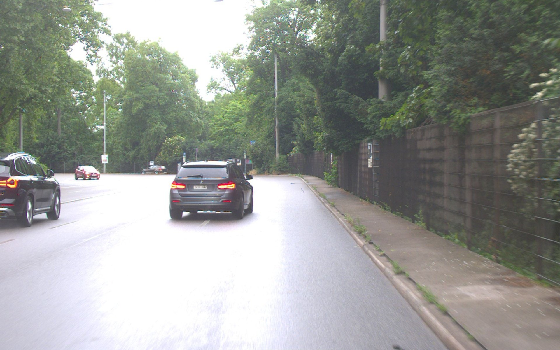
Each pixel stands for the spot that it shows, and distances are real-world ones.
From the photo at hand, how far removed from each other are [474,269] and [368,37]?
848 inches

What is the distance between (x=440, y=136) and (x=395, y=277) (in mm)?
6136

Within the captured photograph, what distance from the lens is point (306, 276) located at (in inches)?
503

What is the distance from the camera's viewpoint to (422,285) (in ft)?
36.0

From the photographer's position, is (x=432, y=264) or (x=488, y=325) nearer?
(x=488, y=325)

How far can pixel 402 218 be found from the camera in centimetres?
2207

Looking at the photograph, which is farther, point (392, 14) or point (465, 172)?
point (392, 14)

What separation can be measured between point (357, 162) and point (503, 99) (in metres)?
24.3

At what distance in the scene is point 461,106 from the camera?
14505 mm

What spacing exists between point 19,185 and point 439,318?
13.8 meters

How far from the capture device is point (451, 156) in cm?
1659

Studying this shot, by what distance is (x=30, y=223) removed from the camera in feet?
69.7

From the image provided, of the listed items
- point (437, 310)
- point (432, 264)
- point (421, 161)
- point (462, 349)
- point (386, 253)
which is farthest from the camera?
point (421, 161)

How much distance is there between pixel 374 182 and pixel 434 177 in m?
12.3

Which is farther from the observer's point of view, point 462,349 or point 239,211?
point 239,211

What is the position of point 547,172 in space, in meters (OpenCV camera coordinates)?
(2.83, 0.01, 10.49)

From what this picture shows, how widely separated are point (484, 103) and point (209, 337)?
7.18 m

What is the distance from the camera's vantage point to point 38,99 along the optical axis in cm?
7907

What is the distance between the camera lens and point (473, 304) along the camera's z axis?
937 centimetres

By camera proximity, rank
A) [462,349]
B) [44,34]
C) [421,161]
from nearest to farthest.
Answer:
1. [462,349]
2. [421,161]
3. [44,34]

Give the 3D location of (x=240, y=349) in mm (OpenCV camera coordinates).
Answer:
(-299, 1399, 7902)

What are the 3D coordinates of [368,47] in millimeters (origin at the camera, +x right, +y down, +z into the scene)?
(3006, -4106, 33290)

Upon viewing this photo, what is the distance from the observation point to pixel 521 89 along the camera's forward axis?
14907 mm
